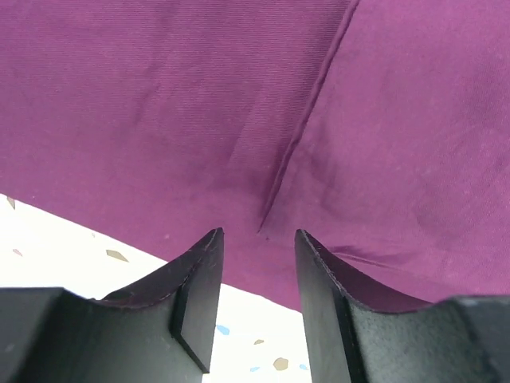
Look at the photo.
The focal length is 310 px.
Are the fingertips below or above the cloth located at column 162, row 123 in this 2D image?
below
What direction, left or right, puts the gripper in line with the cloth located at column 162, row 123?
left
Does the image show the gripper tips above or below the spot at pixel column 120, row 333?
above
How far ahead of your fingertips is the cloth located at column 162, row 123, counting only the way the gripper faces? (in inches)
2.4 in
